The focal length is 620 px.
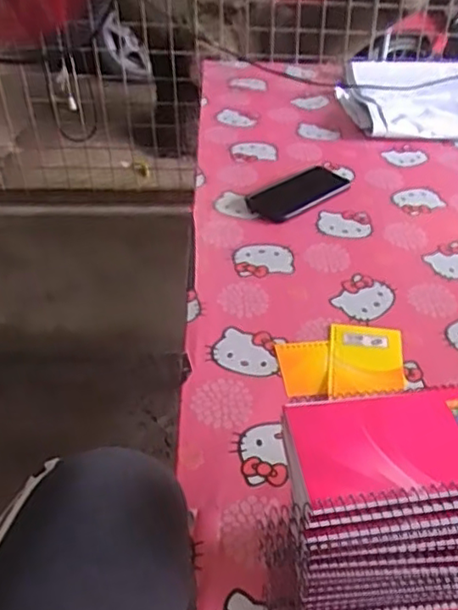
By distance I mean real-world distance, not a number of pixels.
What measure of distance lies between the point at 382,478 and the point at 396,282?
45.6 cm

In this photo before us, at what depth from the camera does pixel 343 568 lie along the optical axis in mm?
390

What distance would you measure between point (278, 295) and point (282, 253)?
0.275ft

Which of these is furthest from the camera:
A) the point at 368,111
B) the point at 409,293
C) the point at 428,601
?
the point at 368,111

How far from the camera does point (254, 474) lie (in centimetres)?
54.7

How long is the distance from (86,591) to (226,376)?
310 mm

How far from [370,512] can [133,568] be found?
0.495ft

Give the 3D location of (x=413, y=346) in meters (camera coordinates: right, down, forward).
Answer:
(0.211, 0.047, 0.688)

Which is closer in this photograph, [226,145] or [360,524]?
[360,524]

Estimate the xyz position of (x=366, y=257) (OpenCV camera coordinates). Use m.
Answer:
(0.184, -0.062, 0.817)

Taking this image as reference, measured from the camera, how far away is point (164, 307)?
5.821 ft

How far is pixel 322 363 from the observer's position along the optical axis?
0.67 metres

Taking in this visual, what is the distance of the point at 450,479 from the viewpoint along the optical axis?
1.167 feet

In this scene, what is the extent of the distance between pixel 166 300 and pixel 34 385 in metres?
0.51

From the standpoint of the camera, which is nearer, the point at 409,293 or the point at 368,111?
the point at 409,293

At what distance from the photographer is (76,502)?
396mm

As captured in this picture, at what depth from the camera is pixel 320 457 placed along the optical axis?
0.37 metres

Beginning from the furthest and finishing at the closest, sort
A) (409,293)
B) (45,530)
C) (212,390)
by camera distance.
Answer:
(409,293) > (212,390) > (45,530)

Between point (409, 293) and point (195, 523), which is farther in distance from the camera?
point (409, 293)

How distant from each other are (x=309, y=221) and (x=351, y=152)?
25.3cm

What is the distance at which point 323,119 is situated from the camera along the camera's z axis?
3.953ft

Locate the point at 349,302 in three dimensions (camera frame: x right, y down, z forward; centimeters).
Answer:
(14.7, -0.3, 74.6)

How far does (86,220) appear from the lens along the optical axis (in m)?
1.63
